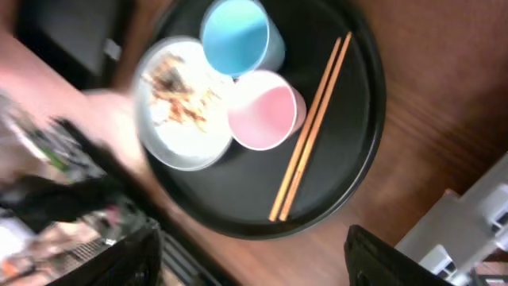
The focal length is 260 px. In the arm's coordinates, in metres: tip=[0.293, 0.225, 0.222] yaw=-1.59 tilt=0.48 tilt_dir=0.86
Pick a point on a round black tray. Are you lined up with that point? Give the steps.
Round black tray: pixel (225, 194)
Going straight down, the gripper lands at: (325, 147)
Gap right in the picture: about -0.142 m
Gap up in the picture: about -0.081 m
Picture right, in the arm's axes = (cos(yaw), sin(yaw)) = (cos(-1.59), sin(-1.59)) = (-0.019, -1.000)
Picture up, in the arm's axes = (-sin(yaw), cos(yaw)) = (1.000, -0.019)
Move = gap right * picture right + gap up * picture up = -0.142 * (-0.019, -1.000) + (-0.081) * (1.000, -0.019) = (-0.078, 0.144) m
Goal = tip + move = (0.293, 0.225) + (-0.078, 0.144) = (0.215, 0.369) m
Length of the move = sqrt((-0.078)^2 + 0.144^2) = 0.164 m
Lined up (within 0.02 m)? 0.164 >= 0.02, so no
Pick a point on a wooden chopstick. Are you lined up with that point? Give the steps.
Wooden chopstick: pixel (307, 150)
Going straight down, the gripper lands at: (325, 147)
Gap right in the picture: about -0.022 m
Gap up in the picture: about -0.005 m
Picture right, in the arm's axes = (cos(yaw), sin(yaw)) = (cos(-1.59), sin(-1.59)) = (-0.019, -1.000)
Picture up, in the arm's axes = (-sin(yaw), cos(yaw)) = (1.000, -0.019)
Move = gap right * picture right + gap up * picture up = -0.022 * (-0.019, -1.000) + (-0.005) * (1.000, -0.019) = (-0.005, 0.022) m
Goal = tip + move = (0.293, 0.225) + (-0.005, 0.022) = (0.288, 0.247) m
Length of the move = sqrt((-0.005)^2 + 0.022^2) = 0.023 m
Lined up (within 0.02 m)? 0.023 >= 0.02, so no
